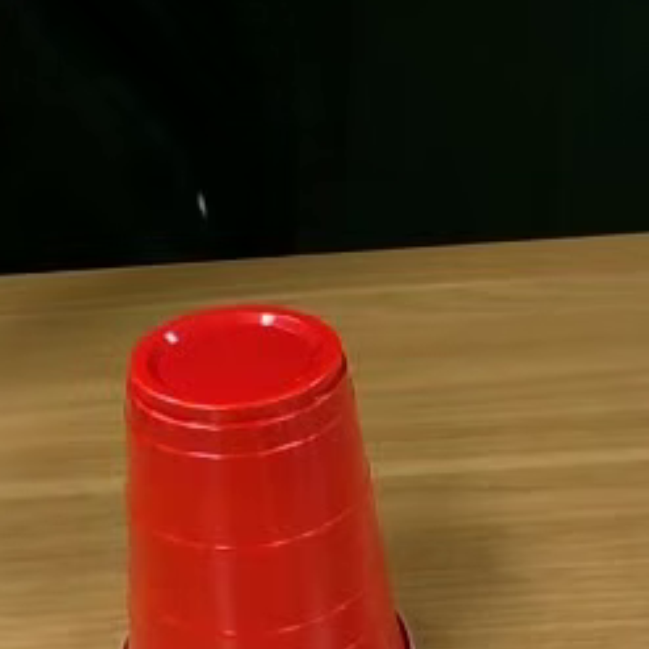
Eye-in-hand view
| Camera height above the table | 25 cm |
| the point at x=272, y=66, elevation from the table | 11 cm |
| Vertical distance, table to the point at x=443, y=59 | 10 cm |
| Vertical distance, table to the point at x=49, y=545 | 0 cm |
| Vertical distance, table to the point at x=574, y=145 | 4 cm |
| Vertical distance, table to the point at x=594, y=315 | 0 cm |
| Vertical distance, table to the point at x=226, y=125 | 7 cm |
